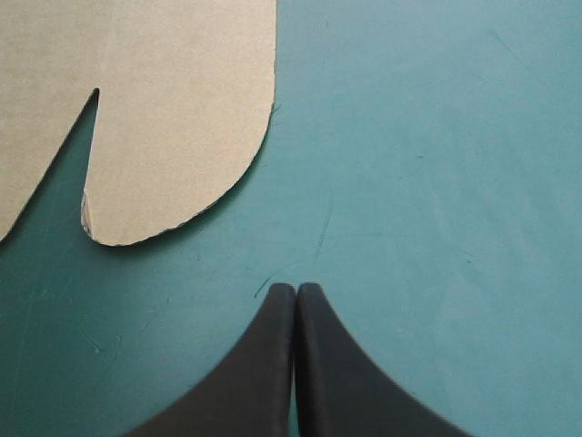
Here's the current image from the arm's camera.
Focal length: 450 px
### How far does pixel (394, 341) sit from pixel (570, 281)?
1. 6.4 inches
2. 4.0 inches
2

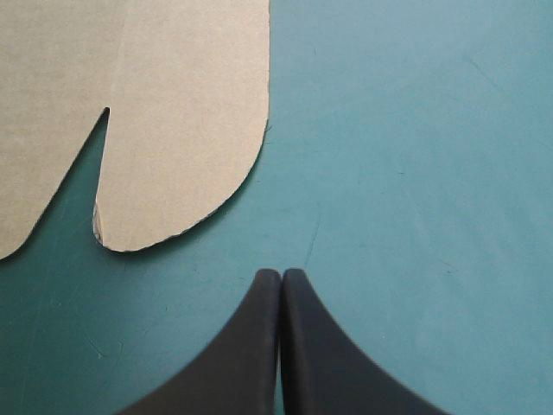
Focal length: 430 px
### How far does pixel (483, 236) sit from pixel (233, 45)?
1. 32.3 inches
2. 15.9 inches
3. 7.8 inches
3

